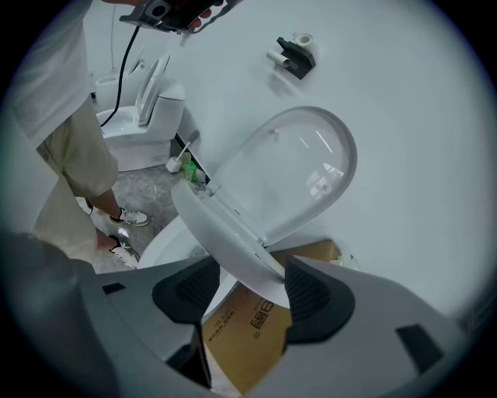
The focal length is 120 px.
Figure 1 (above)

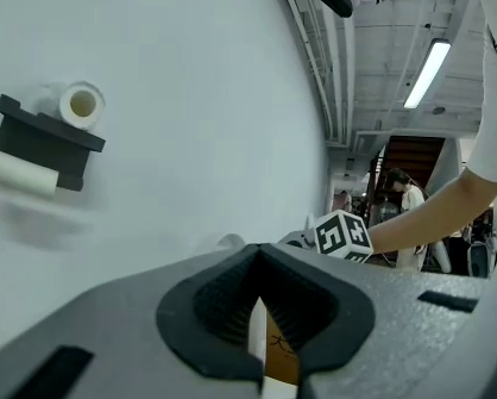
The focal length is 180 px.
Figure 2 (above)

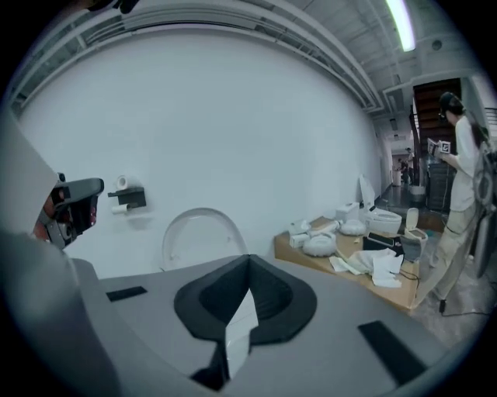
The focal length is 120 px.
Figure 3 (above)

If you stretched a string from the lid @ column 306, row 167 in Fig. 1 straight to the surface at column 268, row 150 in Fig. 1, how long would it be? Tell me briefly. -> It's about 5.7 inches.
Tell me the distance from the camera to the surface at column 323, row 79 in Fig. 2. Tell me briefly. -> Somewhere near 70.0 inches.
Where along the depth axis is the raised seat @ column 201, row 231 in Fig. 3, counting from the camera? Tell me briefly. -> Around 18.8 inches.
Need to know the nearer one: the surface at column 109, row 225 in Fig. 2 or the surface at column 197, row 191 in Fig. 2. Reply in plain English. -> The surface at column 109, row 225 in Fig. 2, by the look of it.
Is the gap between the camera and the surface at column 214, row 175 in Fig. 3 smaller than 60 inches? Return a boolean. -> True
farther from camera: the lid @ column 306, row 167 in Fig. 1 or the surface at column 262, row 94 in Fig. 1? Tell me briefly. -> Looks like the surface at column 262, row 94 in Fig. 1.
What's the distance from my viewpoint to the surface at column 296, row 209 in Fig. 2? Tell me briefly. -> Approximately 70.0 inches.
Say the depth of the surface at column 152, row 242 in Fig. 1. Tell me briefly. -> It's 12.6 inches away.
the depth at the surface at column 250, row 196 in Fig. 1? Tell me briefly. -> I'd estimate 20.0 inches.
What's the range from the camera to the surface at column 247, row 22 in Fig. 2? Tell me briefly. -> Looks like 23.3 inches.
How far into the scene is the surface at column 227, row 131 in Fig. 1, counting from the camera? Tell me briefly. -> About 27.7 inches from the camera.
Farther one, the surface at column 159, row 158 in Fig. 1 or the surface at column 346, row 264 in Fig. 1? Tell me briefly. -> The surface at column 159, row 158 in Fig. 1, by depth.
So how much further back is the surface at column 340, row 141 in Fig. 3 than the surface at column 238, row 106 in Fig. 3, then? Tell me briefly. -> 19.0 inches, approximately.
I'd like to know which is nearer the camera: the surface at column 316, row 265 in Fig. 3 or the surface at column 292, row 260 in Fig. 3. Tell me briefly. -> Looks like the surface at column 316, row 265 in Fig. 3.
